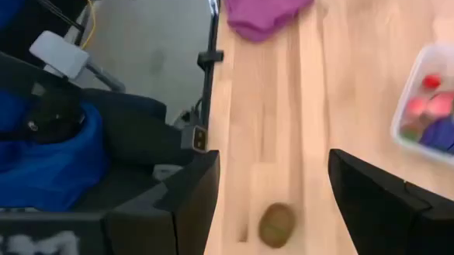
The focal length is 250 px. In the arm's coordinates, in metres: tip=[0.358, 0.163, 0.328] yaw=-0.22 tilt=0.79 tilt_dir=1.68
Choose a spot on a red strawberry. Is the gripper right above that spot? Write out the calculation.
Red strawberry: pixel (431, 80)
Going straight down, the gripper lands at: (320, 201)
Gap right in the picture ≈ 0.191 m
Gap up in the picture ≈ 0.177 m
Picture right, in the arm's axes = (cos(yaw), sin(yaw)) = (cos(-0.22), sin(-0.22)) = (0.976, -0.218)
Picture up, in the arm's axes = (-sin(yaw), cos(yaw)) = (0.218, 0.976)
Move = gap right · picture right + gap up · picture up = 0.191 · (0.976, -0.218) + 0.177 · (0.218, 0.976) = (0.225, 0.131) m
Goal = tip + move = (0.358, 0.163) + (0.225, 0.131) = (0.583, 0.294) m
Length of the move = √(0.225² + 0.131²) = 0.260 m
Lined up (within 0.02 m)? 0.260 ≥ 0.02, so no
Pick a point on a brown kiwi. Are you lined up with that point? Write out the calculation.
Brown kiwi: pixel (276, 224)
Going straight down, the gripper lands at: (320, 201)
Gap right in the picture ≈ -0.063 m
Gap up in the picture ≈ -0.034 m
Picture right, in the arm's axes = (cos(yaw), sin(yaw)) = (cos(-0.22), sin(-0.22)) = (0.976, -0.218)
Picture up, in the arm's axes = (-sin(yaw), cos(yaw)) = (0.218, 0.976)
Move = gap right · picture right + gap up · picture up = -0.063 · (0.976, -0.218) + (-0.034) · (0.218, 0.976) = (-0.069, -0.019) m
Goal = tip + move = (0.358, 0.163) + (-0.069, -0.019) = (0.289, 0.144) m
Length of the move = √((-0.069)² + (-0.019)²) = 0.072 m
Lined up (within 0.02 m)? 0.072 ≥ 0.02, so no
